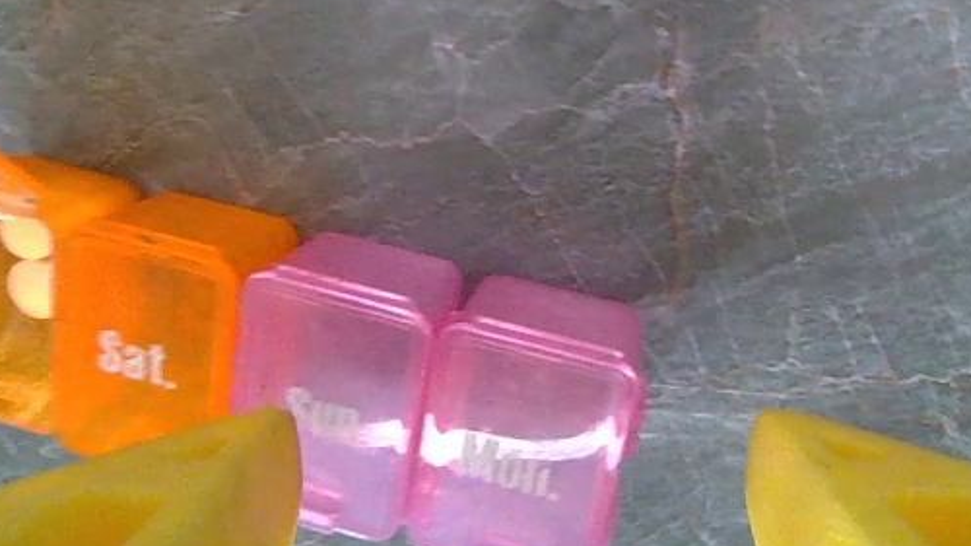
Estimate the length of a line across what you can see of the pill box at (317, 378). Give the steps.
Real span ≈ 2.7 cm
Edge pixels: (237, 357), (420, 405)
Apparent span = √((420 - 237)² + (405 - 357)²) = 189 px
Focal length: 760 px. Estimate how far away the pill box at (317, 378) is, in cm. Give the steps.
Distance = focal length × real span / apparent span = 760 × 2.7 / 189 = 10.9 cm
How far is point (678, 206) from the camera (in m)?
0.115
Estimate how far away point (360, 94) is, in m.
0.120
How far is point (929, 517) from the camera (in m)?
0.071
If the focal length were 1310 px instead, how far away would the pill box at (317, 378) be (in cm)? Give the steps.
Distance = focal length × real span / apparent span = 1310 × 2.7 / 189 = 18.7 cm
